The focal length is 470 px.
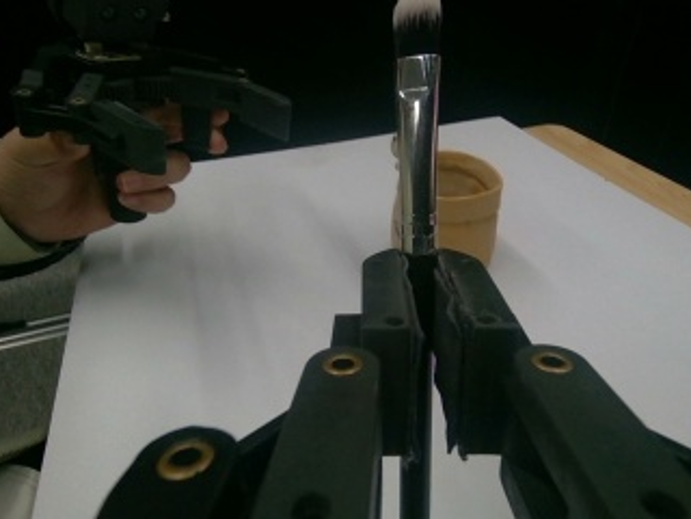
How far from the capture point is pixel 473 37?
1.16 m

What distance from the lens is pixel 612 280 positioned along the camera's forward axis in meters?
0.34

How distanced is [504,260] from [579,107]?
4.199ft

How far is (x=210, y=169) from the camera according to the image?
1.683ft

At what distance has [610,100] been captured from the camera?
1345 mm

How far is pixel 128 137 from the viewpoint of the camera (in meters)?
0.22

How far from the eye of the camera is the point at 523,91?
130.8cm

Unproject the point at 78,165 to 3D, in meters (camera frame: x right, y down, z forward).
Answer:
(-0.165, -0.058, 0.301)

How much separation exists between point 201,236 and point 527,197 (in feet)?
1.00

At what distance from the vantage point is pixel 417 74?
0.08 meters

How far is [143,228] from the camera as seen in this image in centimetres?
42.1

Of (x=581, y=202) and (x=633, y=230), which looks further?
(x=581, y=202)

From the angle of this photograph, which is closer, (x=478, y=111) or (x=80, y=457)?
(x=80, y=457)

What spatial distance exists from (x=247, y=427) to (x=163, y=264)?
0.17 m

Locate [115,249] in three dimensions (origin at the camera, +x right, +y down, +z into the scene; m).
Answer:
(-0.186, -0.008, 0.393)

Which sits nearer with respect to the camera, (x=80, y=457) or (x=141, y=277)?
(x=80, y=457)

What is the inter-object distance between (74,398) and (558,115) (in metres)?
1.47

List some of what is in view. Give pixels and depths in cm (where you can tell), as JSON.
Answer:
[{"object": "cup", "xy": [465, 195]}, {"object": "brush", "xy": [417, 120], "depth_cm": 8.2}]
